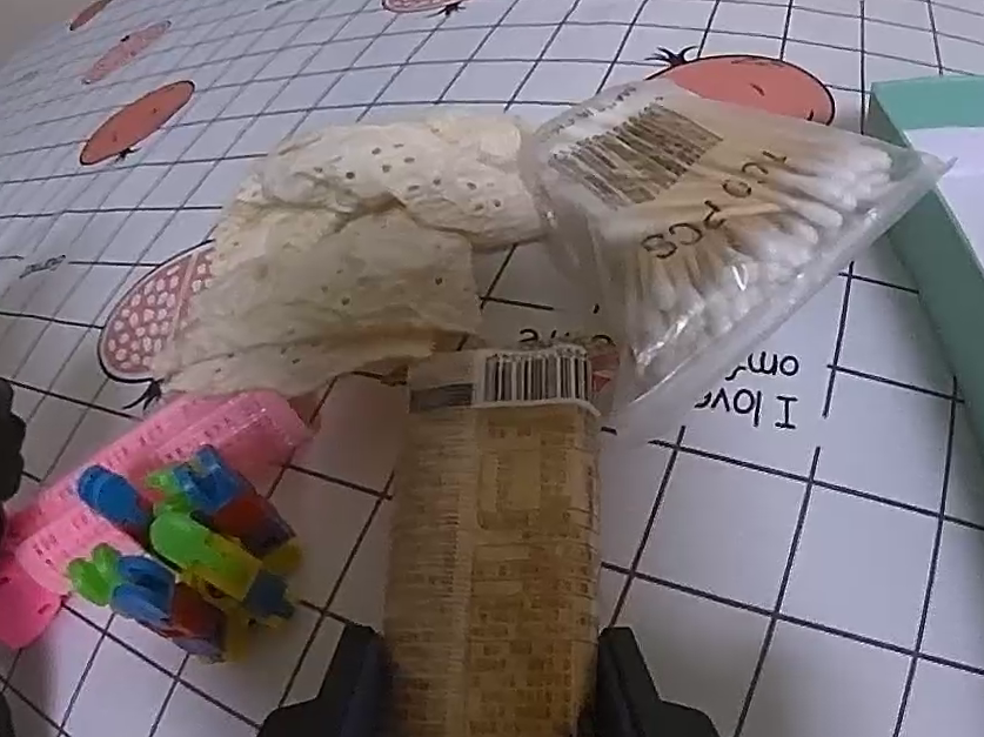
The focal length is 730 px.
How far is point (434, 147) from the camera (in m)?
0.15
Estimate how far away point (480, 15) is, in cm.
27.0
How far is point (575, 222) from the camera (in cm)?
14.7
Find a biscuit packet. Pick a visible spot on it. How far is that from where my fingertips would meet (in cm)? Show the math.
Where the fingertips would meet: at (482, 655), depth ≈ 12.9 cm
Biscuit packet: at (495, 545), depth ≈ 12.0 cm
Forward = object depth − fingertip depth = 12.0 − 12.9 = -0.9 cm
Right of the fingertips ≈ 0.2 cm
Down from the fingertips ≈ -2.1 cm
Total distance = √(forward² + right² + down²) = √((-0.9)² + 0.2² + (-2.1)²) = 2.3 cm
